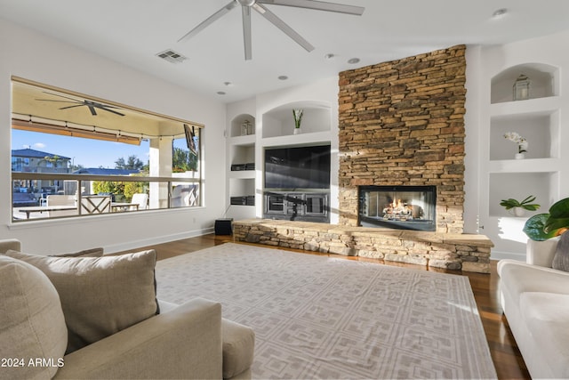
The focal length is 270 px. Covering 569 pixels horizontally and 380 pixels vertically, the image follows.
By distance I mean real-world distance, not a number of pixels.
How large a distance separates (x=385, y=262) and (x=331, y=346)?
2179 millimetres

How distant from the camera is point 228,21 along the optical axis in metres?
3.15

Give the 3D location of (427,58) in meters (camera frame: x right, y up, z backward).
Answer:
(2.11, 1.95, -4.01)

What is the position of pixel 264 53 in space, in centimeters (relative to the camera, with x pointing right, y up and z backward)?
(-29, 196, -392)

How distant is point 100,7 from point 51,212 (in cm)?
267

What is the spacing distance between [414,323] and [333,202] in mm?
2915

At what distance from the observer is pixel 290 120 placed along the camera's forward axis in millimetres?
6047

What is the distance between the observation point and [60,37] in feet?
11.4

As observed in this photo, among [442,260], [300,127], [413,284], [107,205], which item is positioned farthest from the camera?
[300,127]

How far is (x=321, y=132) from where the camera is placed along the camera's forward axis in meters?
5.01

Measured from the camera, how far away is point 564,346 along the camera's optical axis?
1052 mm

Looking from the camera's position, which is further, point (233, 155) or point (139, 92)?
point (233, 155)

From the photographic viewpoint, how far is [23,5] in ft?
9.33

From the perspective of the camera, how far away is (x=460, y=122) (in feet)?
12.6

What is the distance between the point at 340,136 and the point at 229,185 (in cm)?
282

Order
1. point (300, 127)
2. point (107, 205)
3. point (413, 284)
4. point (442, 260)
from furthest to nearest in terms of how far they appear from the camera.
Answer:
point (300, 127), point (107, 205), point (442, 260), point (413, 284)

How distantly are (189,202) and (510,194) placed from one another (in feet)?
18.4

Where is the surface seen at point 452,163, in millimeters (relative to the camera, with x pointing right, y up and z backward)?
(2414, 382, -3887)

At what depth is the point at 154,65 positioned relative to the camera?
426 centimetres

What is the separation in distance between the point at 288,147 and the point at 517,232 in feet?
12.5

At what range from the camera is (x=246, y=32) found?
2863 millimetres

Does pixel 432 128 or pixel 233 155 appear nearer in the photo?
pixel 432 128
